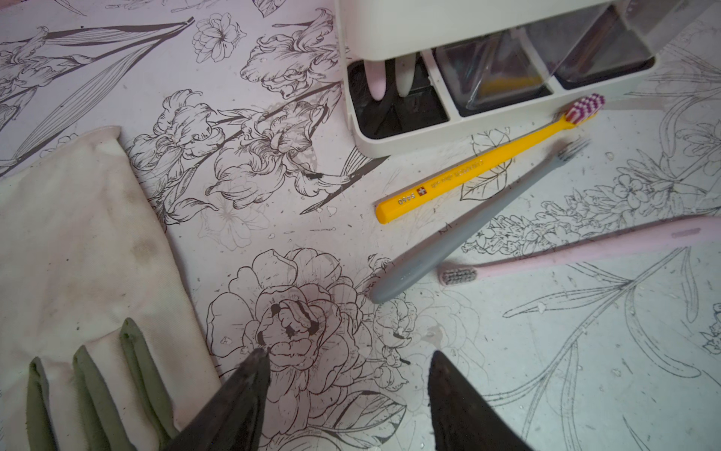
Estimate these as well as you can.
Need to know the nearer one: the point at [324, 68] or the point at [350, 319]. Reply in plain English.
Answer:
Looking at the point at [324, 68] and the point at [350, 319], the camera sits closer to the point at [350, 319].
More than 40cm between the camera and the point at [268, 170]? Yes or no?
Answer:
no
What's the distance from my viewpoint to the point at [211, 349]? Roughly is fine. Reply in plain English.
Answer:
From where the picture was taken, the point at [211, 349] is about 17cm away.
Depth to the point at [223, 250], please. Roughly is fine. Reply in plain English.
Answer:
Measured from the camera, the point at [223, 250] is 19cm away.
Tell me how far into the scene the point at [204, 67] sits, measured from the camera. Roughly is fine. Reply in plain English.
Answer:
Measured from the camera, the point at [204, 67] is 25cm away.
